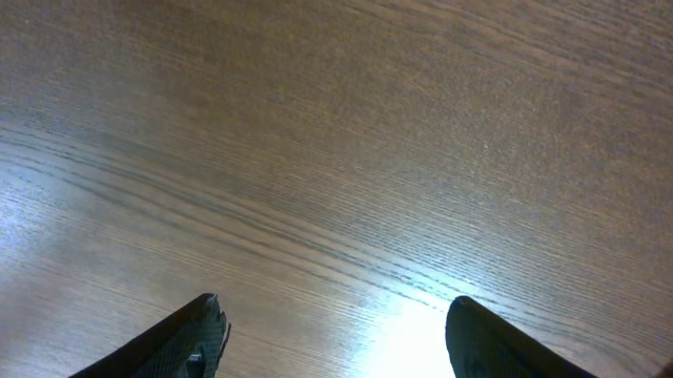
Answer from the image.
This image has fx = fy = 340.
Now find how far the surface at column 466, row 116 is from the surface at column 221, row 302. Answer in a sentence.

A string stretched from the surface at column 221, row 302 to the surface at column 466, row 116 would measure 21.3 centimetres.

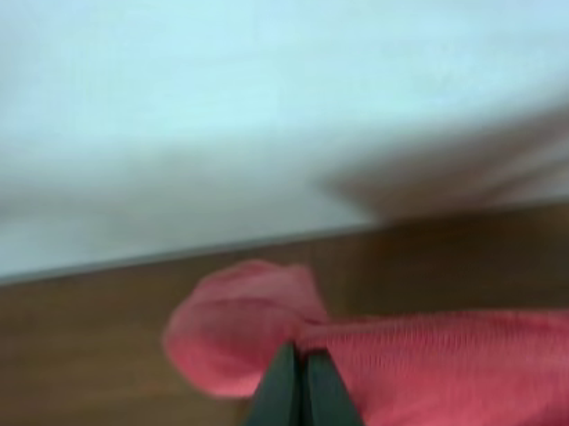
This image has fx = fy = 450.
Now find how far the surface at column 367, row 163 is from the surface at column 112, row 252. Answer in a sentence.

A string stretched from the surface at column 112, row 252 to the surface at column 367, row 163 would measure 28.3 centimetres.

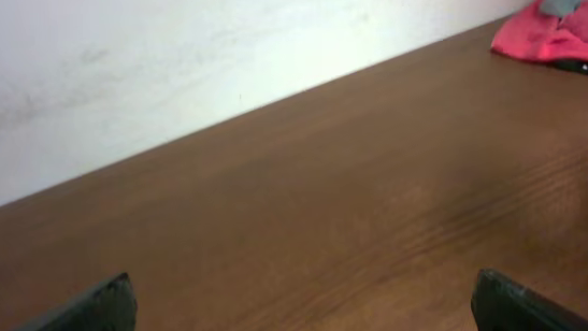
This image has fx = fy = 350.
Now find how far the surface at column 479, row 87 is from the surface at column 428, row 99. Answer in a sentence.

A string stretched from the surface at column 428, row 99 to the surface at column 479, row 87 would measure 8.6 centimetres.

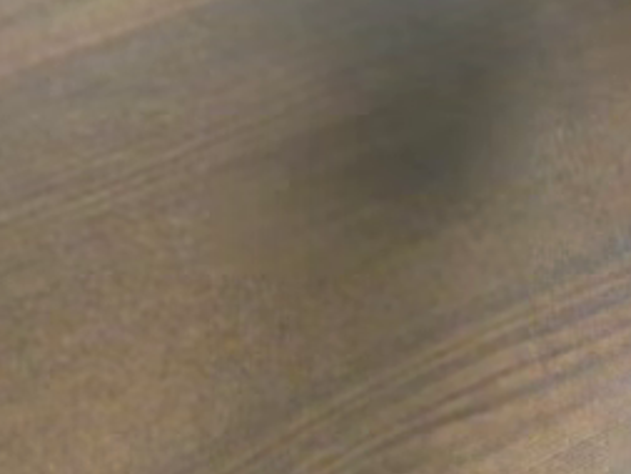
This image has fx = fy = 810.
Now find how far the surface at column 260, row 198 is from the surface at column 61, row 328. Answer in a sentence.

A string stretched from the surface at column 61, row 328 to the surface at column 260, row 198 would measure 11.4 centimetres.

